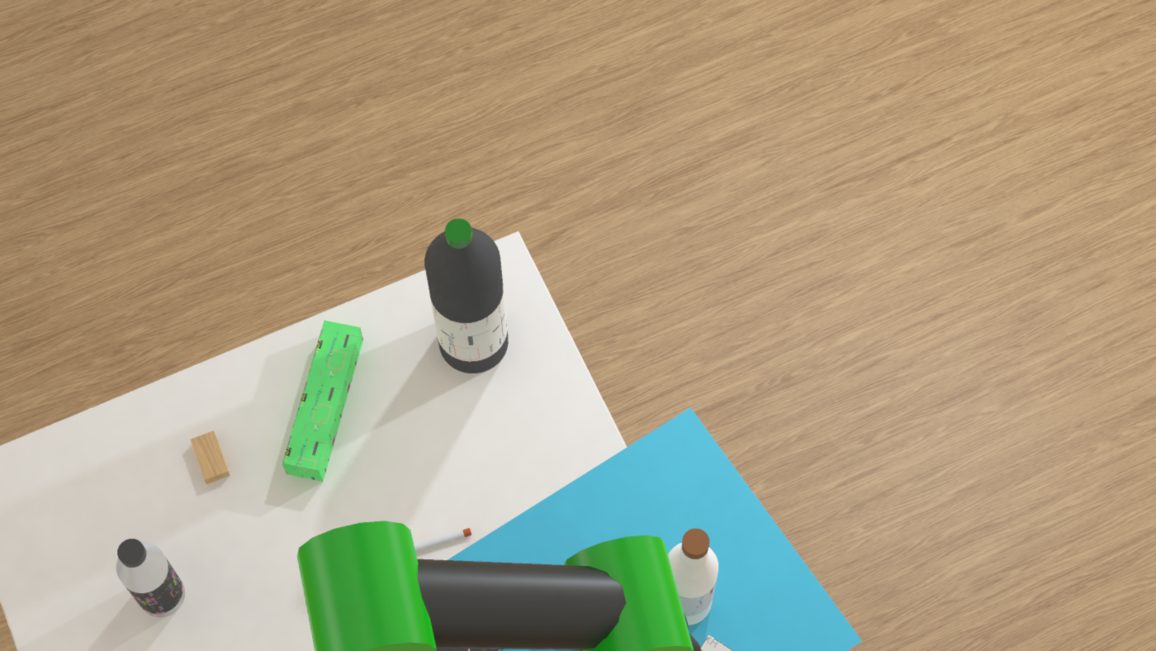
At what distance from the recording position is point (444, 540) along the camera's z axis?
92.29 inches

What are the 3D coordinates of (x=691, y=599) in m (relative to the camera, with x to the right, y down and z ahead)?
(0.128, 0.310, 2.208)

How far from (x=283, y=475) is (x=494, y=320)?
0.327 metres

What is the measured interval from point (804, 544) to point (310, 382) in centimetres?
97.6

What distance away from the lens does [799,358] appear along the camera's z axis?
10.393 feet

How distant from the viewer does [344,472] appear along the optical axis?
2.390 metres

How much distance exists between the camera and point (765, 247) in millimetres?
3249

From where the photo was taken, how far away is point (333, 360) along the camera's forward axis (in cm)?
240.7

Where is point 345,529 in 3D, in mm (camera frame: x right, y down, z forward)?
(-179, 157, 1504)

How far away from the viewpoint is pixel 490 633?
1560mm

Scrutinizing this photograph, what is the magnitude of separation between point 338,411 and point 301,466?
0.088 meters

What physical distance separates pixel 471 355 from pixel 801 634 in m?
0.519

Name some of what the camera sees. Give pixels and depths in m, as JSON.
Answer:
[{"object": "box", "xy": [323, 401], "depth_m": 2.385}]

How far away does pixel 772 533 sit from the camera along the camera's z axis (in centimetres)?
235.4

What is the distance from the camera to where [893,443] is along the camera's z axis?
10.194ft

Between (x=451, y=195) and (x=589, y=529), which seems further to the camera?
(x=451, y=195)

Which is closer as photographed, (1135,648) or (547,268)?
(1135,648)

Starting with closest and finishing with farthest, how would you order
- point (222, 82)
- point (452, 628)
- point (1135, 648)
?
point (452, 628), point (1135, 648), point (222, 82)
